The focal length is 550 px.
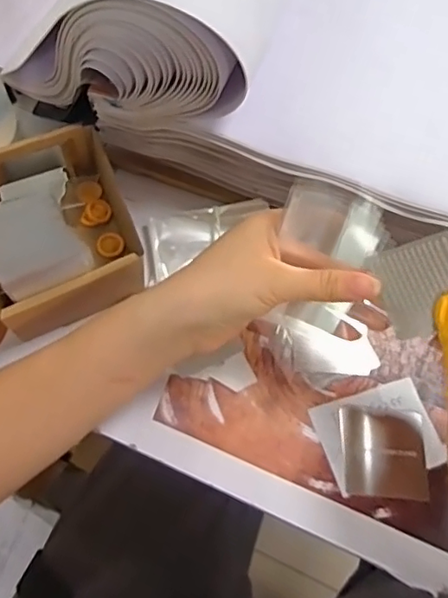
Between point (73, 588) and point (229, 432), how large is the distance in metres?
0.236

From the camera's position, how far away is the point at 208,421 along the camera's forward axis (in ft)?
1.316

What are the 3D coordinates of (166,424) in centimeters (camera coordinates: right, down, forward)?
(-4.0, 7.5, 39.8)

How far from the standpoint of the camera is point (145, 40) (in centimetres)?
31.9

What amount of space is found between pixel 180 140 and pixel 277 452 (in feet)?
0.733

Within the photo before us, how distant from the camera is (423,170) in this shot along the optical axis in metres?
0.460

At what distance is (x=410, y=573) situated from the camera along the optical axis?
384 mm

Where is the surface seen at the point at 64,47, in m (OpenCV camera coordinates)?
(-0.117, -0.184, 0.365)

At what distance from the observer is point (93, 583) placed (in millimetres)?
513

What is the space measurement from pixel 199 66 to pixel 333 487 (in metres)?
0.279

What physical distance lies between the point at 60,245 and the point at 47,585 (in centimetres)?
35.5

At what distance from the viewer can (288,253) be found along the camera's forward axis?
346mm

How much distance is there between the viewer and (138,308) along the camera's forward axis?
33.2 centimetres

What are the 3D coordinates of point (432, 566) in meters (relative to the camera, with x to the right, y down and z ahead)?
(0.118, 0.145, 0.383)

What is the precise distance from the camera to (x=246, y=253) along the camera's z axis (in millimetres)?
333

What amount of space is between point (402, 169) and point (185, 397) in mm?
254

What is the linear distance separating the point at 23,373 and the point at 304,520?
0.195 meters

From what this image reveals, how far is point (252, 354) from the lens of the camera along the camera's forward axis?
16.40 inches
